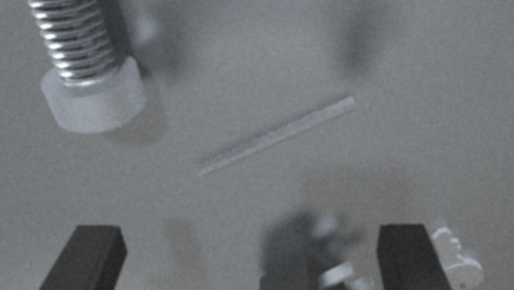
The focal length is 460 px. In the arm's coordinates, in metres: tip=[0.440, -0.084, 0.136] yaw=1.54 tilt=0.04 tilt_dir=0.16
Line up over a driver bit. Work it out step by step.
Driver bit: at (277, 135)
Where the gripper would land: (257, 133)
Error right in the picture ≈ 0.006 m
Error up in the picture ≈ 0.002 m
Picture right, in the arm's axes = (cos(yaw), sin(yaw)) = (cos(1.54), sin(1.54)) = (0.031, 1.000)
Picture up, in the arm's axes = (-sin(yaw), cos(yaw)) = (-1.000, 0.031)
Move = error right * picture right + error up * picture up = 0.006 * (0.031, 1.000) + 0.002 * (-1.000, 0.031) = (-0.002, 0.006) m
Goal = tip + move = (0.440, -0.084) + (-0.002, 0.006) = (0.438, -0.078) m
Length of the move = sqrt((-0.002)^2 + 0.006^2) = 0.006 m
Lined up before the move (within 0.02 m)? 0.006 < 0.02, so yes
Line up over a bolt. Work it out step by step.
Bolt: at (76, 40)
Where the gripper would land: (257, 133)
Error right in the picture ≈ -0.042 m
Error up in the picture ≈ 0.042 m
Picture right, in the arm's axes = (cos(yaw), sin(yaw)) = (cos(1.54), sin(1.54)) = (0.031, 1.000)
Picture up, in the arm's axes = (-sin(yaw), cos(yaw)) = (-1.000, 0.031)
Move = error right * picture right + error up * picture up = -0.042 * (0.031, 1.000) + 0.042 * (-1.000, 0.031) = (-0.043, -0.041) m
Goal = tip + move = (0.440, -0.084) + (-0.043, -0.041) = (0.397, -0.125) m
Length of the move = sqrt((-0.043)^2 + (-0.041)^2) = 0.059 m
Lined up before the move (within 0.02 m)? 0.059 >= 0.02, so no
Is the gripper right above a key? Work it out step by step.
Key: at (455, 263)
Where the gripper would land: (257, 133)
Error right in the picture ≈ 0.079 m
Error up in the picture ≈ -0.066 m
Picture right, in the arm's axes = (cos(yaw), sin(yaw)) = (cos(1.54), sin(1.54)) = (0.031, 1.000)
Picture up, in the arm's axes = (-sin(yaw), cos(yaw)) = (-1.000, 0.031)
Move = error right * picture right + error up * picture up = 0.079 * (0.031, 1.000) + (-0.066) * (-1.000, 0.031) = (0.068, 0.077) m
Goal = tip + move = (0.440, -0.084) + (0.068, 0.077) = (0.508, -0.007) m
Length of the move = sqrt(0.068^2 + 0.077^2) = 0.103 m
Lined up (within 0.02 m)? 0.103 >= 0.02, so no
